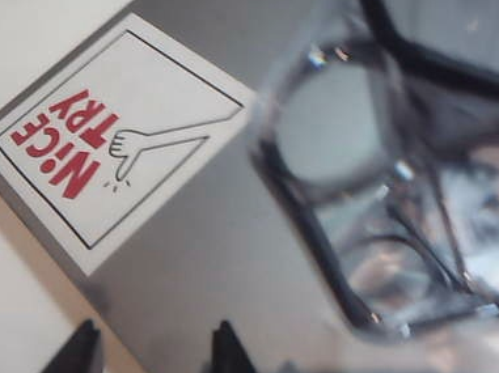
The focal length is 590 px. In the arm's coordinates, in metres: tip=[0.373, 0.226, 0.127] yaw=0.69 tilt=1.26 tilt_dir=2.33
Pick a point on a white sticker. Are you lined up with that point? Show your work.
White sticker: pixel (110, 136)
Going straight down, the gripper lands: below the image
Error right in the image ≈ -0.054 m
Error up in the image ≈ 0.112 m
Image right, in the arm's axes = (cos(yaw), sin(yaw)) = (cos(0.69), sin(0.69)) = (0.771, 0.637)
Image up, in the arm's axes = (-sin(yaw), cos(yaw)) = (-0.637, 0.771)
Move = error right × image right + error up × image up = -0.054 × (0.771, 0.637) + 0.112 × (-0.637, 0.771) = (-0.113, 0.052) m
Goal = tip + move = (0.373, 0.226) + (-0.113, 0.052) = (0.260, 0.278) m
Distance to move = √((-0.113)² + 0.052²) = 0.124 m
Lined up (within 0.02 m)? 0.124 ≥ 0.02, so no
